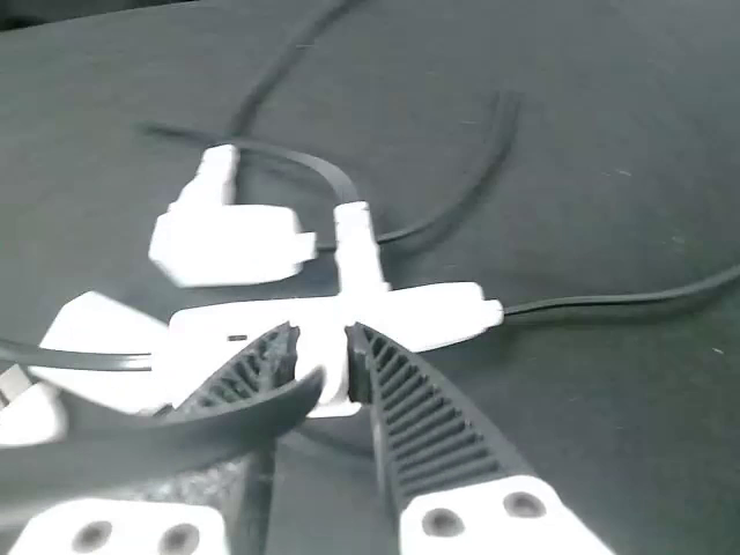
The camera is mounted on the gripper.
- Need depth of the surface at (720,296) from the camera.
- 205 millimeters
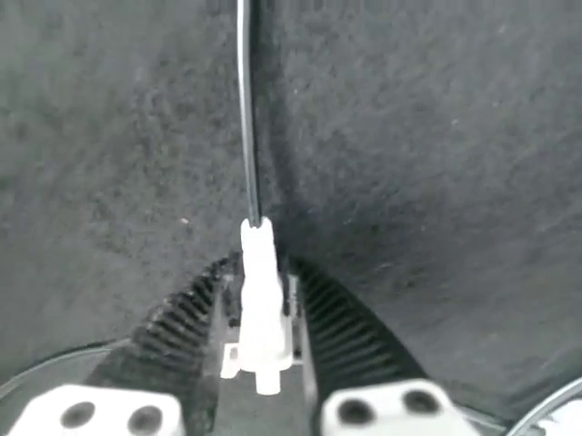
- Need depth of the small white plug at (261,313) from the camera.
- 112 millimeters
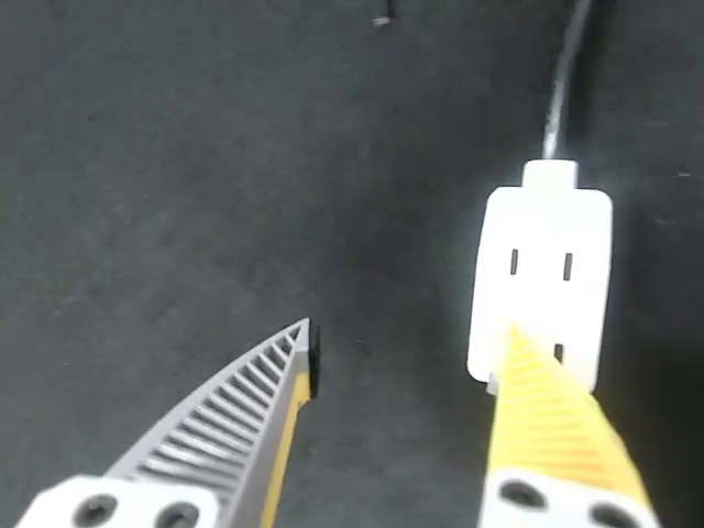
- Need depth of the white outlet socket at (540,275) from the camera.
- 133 millimeters
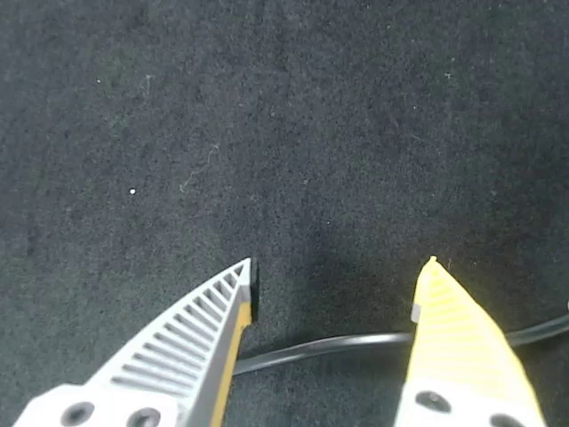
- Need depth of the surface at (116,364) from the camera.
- 84 millimeters
